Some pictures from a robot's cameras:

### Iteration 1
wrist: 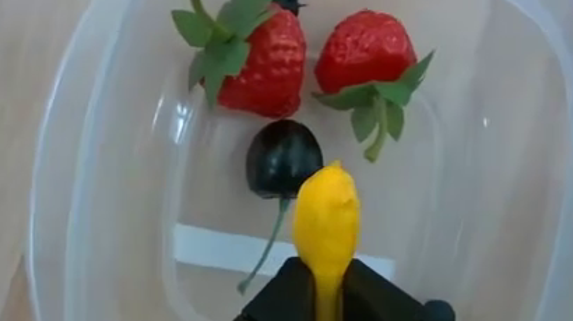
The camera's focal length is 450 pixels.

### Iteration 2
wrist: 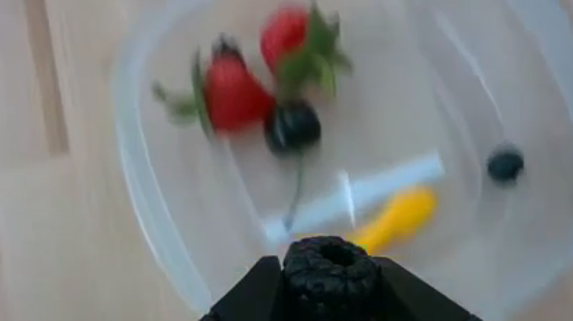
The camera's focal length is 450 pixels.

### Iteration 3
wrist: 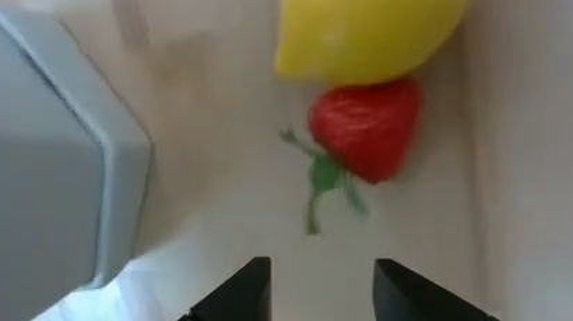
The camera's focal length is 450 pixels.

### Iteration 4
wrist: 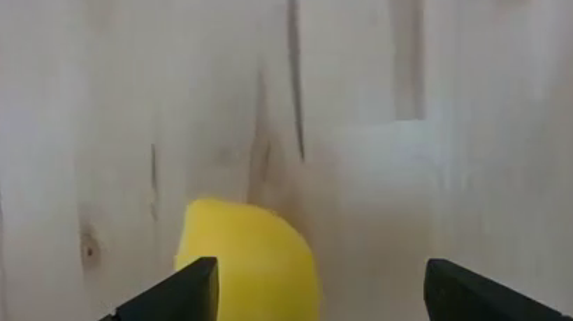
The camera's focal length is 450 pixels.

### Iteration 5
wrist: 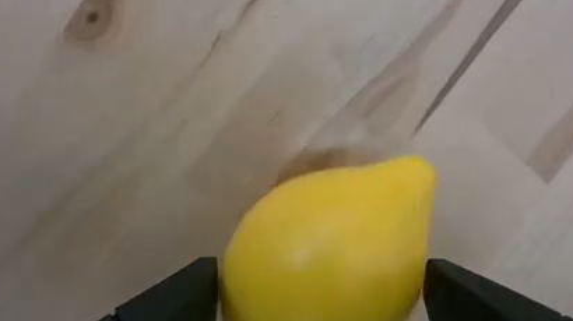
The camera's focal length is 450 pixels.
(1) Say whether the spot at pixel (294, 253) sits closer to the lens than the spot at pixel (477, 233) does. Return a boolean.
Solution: True
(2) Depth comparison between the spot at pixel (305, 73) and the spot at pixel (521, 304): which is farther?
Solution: The spot at pixel (305, 73).
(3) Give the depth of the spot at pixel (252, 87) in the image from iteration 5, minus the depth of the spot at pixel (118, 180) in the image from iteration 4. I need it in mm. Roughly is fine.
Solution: -51 mm.
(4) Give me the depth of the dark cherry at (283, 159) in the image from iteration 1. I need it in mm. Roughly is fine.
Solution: 140 mm.
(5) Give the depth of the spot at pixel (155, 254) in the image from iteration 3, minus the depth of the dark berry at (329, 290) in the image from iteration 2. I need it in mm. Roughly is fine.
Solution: 118 mm.
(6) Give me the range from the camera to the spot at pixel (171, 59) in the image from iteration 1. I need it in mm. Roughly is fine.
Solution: 148 mm.
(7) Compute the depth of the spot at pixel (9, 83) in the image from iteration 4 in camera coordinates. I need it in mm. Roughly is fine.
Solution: 176 mm.
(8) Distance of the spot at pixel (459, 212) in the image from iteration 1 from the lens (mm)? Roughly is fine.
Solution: 198 mm.
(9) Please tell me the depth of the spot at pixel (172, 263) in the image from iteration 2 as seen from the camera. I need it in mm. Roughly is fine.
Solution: 209 mm.
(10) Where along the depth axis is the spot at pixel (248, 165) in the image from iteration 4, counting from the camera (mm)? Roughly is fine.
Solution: 168 mm.
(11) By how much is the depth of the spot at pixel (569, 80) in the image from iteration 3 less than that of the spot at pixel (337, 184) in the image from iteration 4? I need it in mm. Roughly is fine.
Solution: 29 mm.
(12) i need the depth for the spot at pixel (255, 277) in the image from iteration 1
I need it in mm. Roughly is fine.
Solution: 161 mm.
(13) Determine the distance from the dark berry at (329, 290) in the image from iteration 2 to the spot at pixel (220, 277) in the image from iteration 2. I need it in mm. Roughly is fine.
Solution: 127 mm.
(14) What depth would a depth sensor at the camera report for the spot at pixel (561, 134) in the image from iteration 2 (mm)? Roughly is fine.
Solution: 211 mm.
